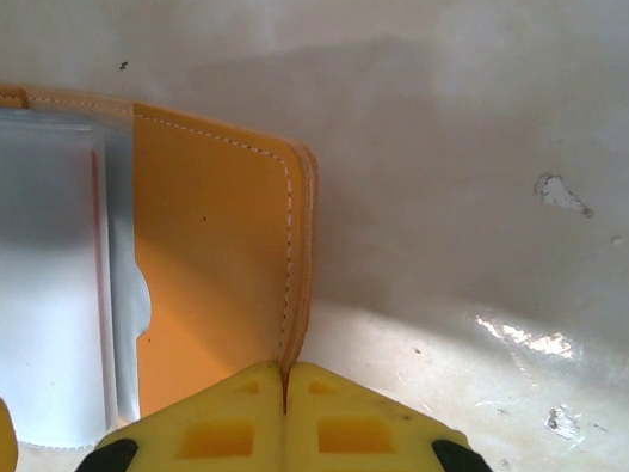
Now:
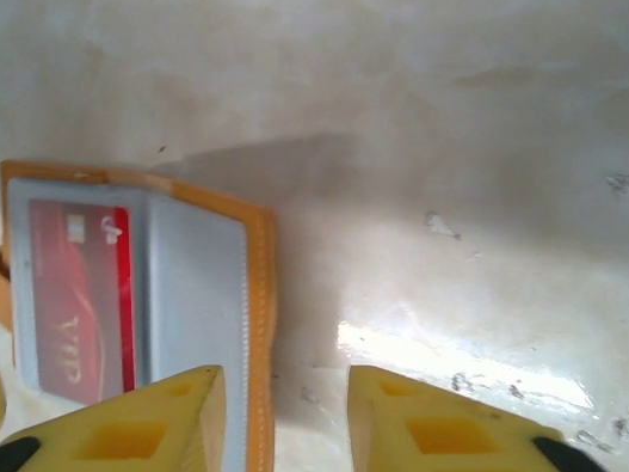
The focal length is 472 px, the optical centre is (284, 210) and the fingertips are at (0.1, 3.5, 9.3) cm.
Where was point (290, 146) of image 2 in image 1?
[324, 62]
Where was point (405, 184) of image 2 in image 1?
[511, 128]
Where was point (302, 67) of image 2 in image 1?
out of view
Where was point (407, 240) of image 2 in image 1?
[504, 216]
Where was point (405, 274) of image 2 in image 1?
[495, 265]
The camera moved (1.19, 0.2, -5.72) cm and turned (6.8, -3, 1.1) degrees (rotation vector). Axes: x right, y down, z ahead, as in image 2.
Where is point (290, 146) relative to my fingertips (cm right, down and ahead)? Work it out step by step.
In image 1: (324, 62)
Lens distortion: small
Corrected for the turn = (324, 62) rotated by (-6.8, 3, -1.1) degrees = (345, 120)
Disparity in x = 345 - 290 = 55 px
Pixels from centre = 345 - 284 = 61 px
Depth = (focal length * move right - pixels from centre * move ahead) / disparity = (472 * 1.19 - 61 * (-5.72)) / 55 = (561.68 - (-348.92)) / 55 = 910.6 / 55 = 16.6 cm
Right of the camera = (x - centre x) * depth / focal length = (290 - 284) * 16.6 / 472 = 0.2 cm
Down from the camera = (y - centre y) * depth / focal length = (146 - 210) * 16.6 / 472 = -2.3 cm
From the fingertips = (right, down, depth) - fingertips = (0.2, -2.3, 16.6) - (0.1, 3.5, 9.3) = (0.1, -5.8, 7.3) cm
Between the fingers? no
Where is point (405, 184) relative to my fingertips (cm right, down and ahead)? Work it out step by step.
In image 1: (511, 128)
Lens distortion: small
Corrected for the turn = (511, 128) rotated by (-6.8, 3, -1.1) degrees = (538, 179)
Disparity in x = 538 - 405 = 133 px
Pixels from centre = 538 - 284 = 254 px
Depth = (focal length * move right - pixels from centre * move ahead) / disparity = (472 * 1.19 - 254 * (-5.72)) / 133 = (561.68 - (-1452.88)) / 133 = 2014.56 / 133 = 15.1 cm
Right of the camera = (x - centre x) * depth / focal length = (405 - 284) * 15.1 / 472 = 3.9 cm
Down from the camera = (y - centre y) * depth / focal length = (184 - 210) * 15.1 / 472 = -0.8 cm
From the fingertips = (right, down, depth) - fingertips = (3.9, -0.8, 15.1) - (0.1, 3.5, 9.3) = (3.8, -4.3, 5.8) cm
Between the fingers? no
